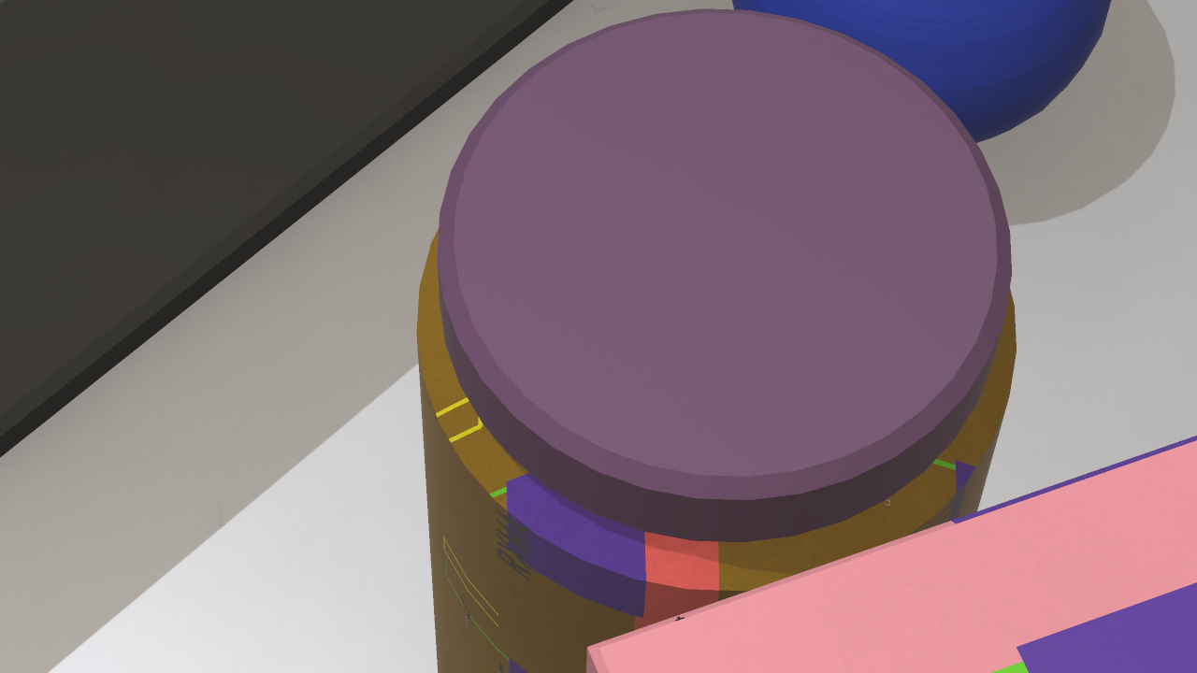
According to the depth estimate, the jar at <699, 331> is 366 millimeters from the camera.
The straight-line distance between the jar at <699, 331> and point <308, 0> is 212 millimeters.
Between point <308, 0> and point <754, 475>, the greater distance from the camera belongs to point <308, 0>.
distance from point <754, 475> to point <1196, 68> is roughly 238 millimeters
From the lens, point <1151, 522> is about 283 millimeters away.
